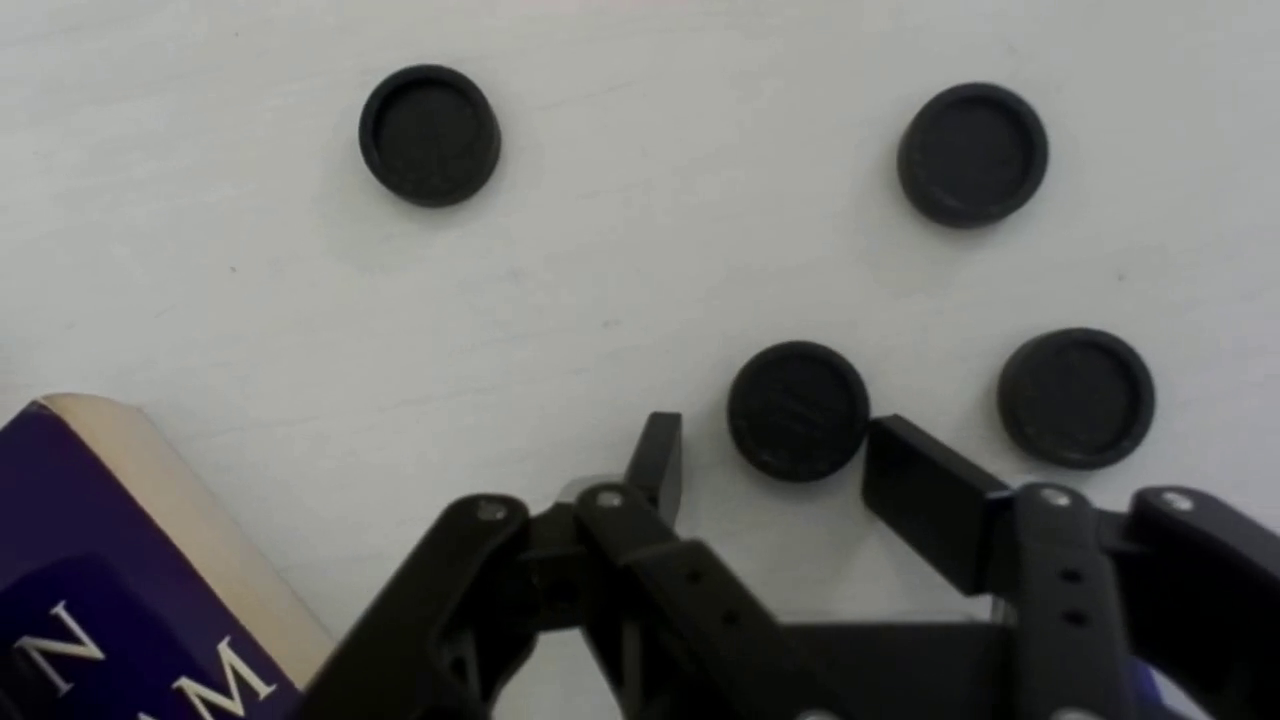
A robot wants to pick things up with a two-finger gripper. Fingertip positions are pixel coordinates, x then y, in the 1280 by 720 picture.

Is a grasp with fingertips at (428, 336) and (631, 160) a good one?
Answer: No

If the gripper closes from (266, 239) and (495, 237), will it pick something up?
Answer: No

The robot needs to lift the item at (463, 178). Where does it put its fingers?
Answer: [[355, 222], [514, 59]]

